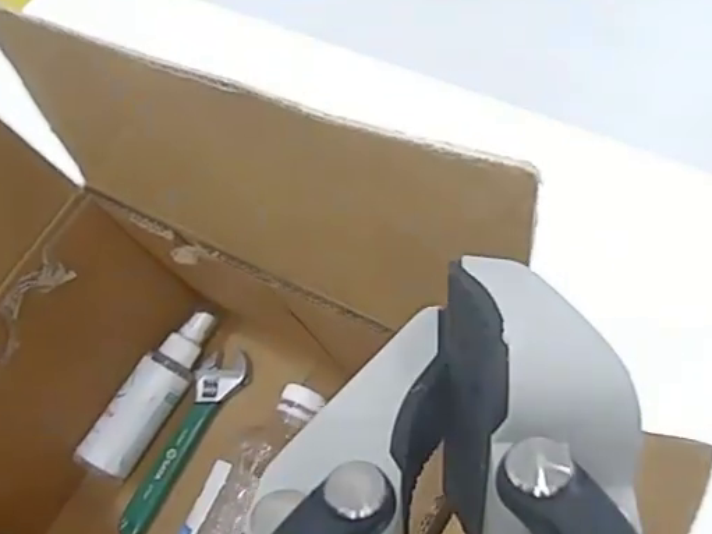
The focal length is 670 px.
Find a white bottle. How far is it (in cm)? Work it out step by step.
Pixel: (155, 386)
Edges: (95, 470), (207, 313)
Size in pixels = √((207 − 95)² + (470 − 313)²) = 193 px
Physical size ≈ 13.4 cm
Depth = focal length × physical size ÷ size in pixels = 670 × 13.4 ÷ 193 = 46.5 cm
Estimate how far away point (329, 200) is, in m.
0.27
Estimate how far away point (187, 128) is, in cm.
29.3
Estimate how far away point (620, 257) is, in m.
0.49
